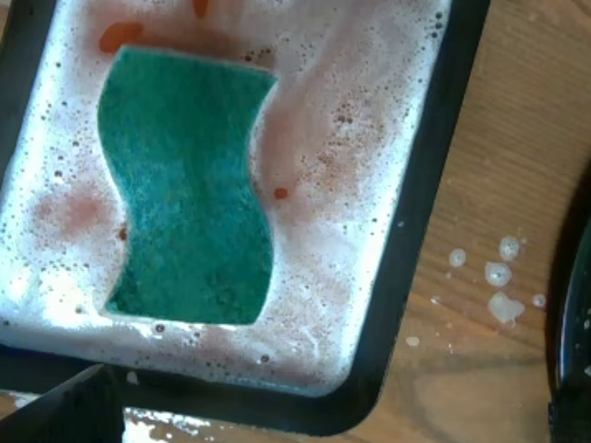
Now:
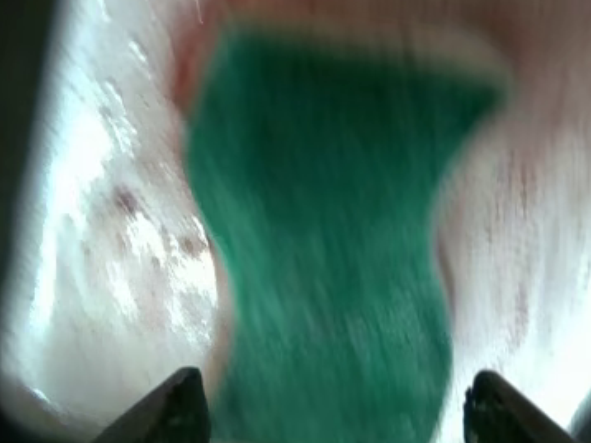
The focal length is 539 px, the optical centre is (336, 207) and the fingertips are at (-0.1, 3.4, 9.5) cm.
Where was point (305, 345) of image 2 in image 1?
[178, 238]
